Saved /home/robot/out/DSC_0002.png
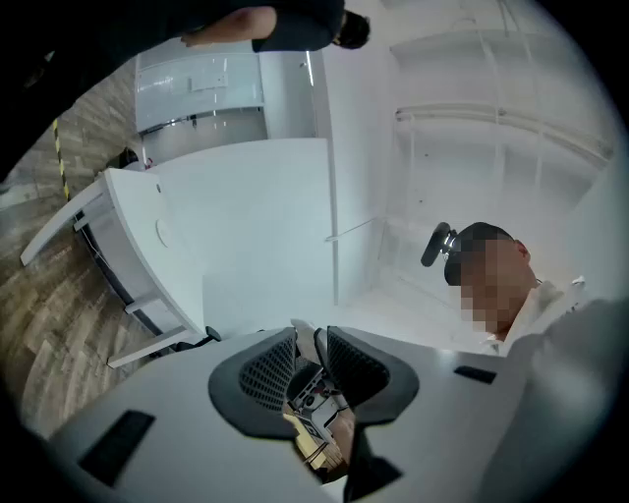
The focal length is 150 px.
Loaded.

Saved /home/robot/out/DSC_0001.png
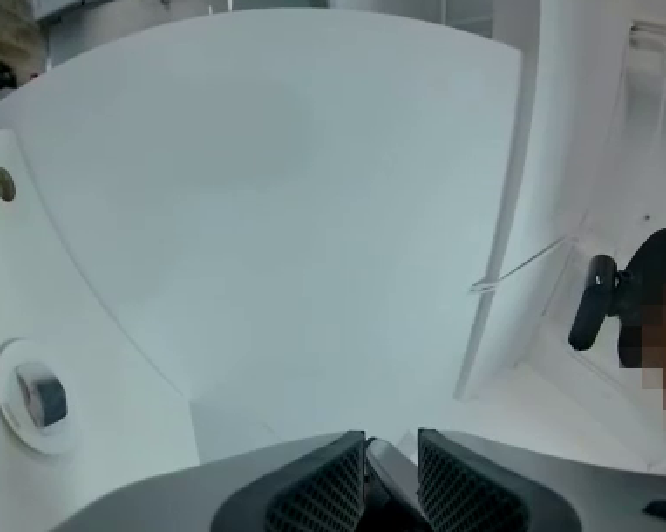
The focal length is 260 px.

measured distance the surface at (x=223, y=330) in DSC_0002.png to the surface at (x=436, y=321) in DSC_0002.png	3.28 meters
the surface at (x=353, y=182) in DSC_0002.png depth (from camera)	1.54 meters
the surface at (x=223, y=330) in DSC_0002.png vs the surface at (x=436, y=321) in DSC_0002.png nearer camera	the surface at (x=223, y=330) in DSC_0002.png
